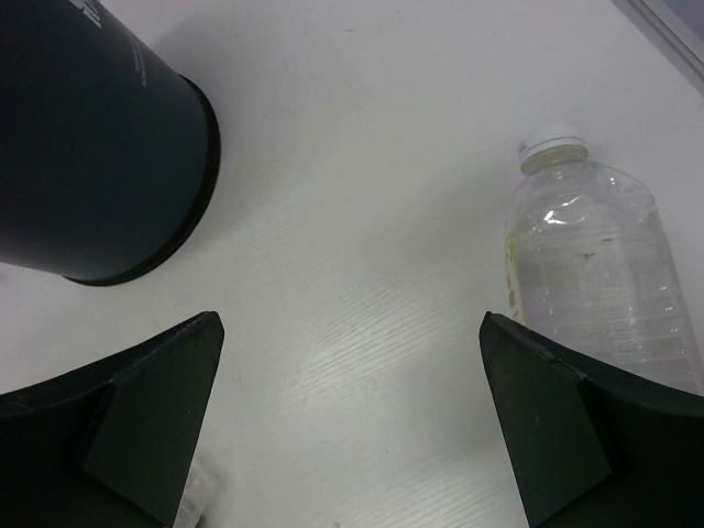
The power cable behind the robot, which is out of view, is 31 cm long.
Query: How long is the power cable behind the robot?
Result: 31 cm
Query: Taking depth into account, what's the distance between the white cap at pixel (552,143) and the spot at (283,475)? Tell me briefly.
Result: roughly 296 millimetres
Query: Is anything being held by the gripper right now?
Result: No, the fingers are open with nothing between them.
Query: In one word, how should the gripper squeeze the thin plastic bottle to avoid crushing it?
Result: Gently
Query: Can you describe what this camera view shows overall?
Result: A pale, glossy surface is seen between two dark gripper fingers. A clear plastic bottle lies on the right, and a dark cylindrical object with a black rim is at the upper left. A small part of something transparent shows near the bottom left.
